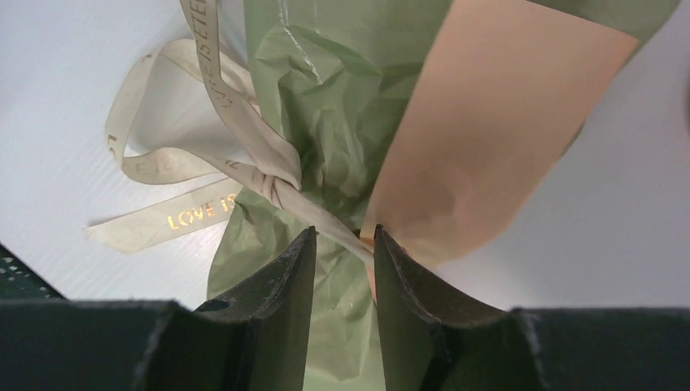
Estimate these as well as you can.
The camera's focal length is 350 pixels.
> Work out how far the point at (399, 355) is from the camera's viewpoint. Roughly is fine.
about 8 centimeters
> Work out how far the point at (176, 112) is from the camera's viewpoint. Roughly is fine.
about 22 centimeters
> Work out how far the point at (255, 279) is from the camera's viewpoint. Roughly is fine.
about 9 centimeters
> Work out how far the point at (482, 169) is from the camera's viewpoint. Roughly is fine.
about 14 centimeters
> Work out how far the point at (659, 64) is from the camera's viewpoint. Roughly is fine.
about 22 centimeters
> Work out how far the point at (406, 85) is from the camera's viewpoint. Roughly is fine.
about 14 centimeters
